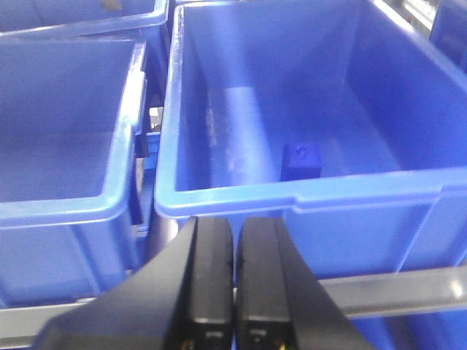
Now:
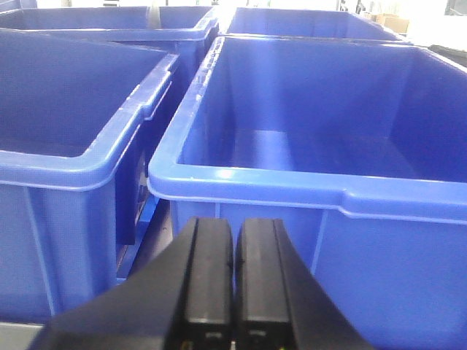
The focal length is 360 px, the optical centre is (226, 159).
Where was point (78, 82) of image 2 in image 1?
[56, 78]
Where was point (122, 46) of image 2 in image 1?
[90, 40]
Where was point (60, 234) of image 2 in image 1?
[95, 246]
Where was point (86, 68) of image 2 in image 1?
[61, 65]
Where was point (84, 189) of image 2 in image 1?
[110, 219]
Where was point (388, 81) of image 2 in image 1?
[341, 28]
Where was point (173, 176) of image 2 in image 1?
[174, 204]
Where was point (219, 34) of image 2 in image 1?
[177, 4]
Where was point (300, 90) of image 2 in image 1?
[263, 47]
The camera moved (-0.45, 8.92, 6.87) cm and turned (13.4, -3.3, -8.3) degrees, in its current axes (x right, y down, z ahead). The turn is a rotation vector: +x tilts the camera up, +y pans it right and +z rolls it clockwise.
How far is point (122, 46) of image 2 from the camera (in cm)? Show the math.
Same point in image 1: (90, 40)
Lens distortion: small
Corrected for the turn = (90, 40) rotated by (-13.4, 3.3, 8.3) degrees = (131, 114)
Disparity in y = 114 - 46 = 68 px
Pixels from centre = 114 - 159 = -45 px
Depth = (focal length * move down - pixels from centre * move ahead) / disparity = (360 * 8.92 - (-45) * 6.87) / 68 = (3211.2 - (-309.15)) / 68 = 3520.35 / 68 = 51.8 cm
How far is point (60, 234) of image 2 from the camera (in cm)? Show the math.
Same point in image 1: (95, 246)
Lens distortion: small
Corrected for the turn = (95, 246) rotated by (-13.4, 3.3, 8.3) degrees = (90, 319)
Disparity in y = 319 - 234 = 85 px
Pixels from centre = 319 - 159 = 160 px
Depth = (focal length * move down - pixels from centre * move ahead) / disparity = (360 * 8.92 - 160 * 6.87) / 85 = (3211.2 - 1099.2) / 85 = 2112 / 85 = 24.8 cm
